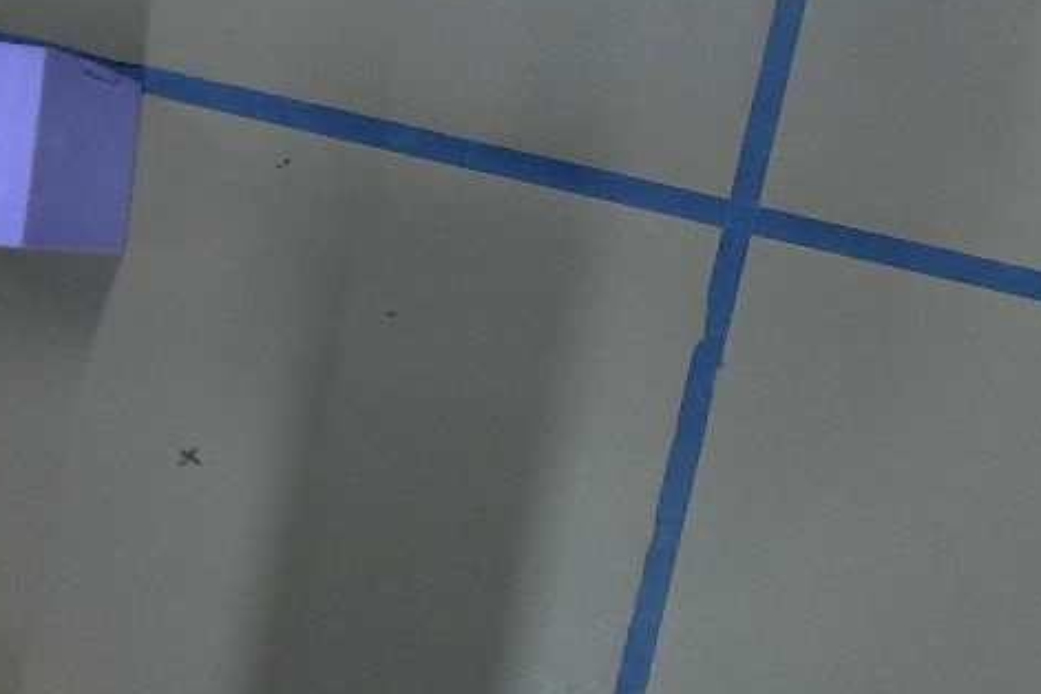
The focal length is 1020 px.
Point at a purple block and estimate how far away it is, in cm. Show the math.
Position in the image: (18, 131)
Endpoints: (7, 246), (24, 44)
Size in pixels = sqrt((24 - 7)**2 + (246 - 44)**2) = 203 px
Actual size ~ 5.9 cm
Distance = focal length * actual size / size in pixels = 1020 * 5.9 / 203 = 29.6 cm
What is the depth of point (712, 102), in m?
0.354
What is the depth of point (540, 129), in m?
0.355
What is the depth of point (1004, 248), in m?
0.350
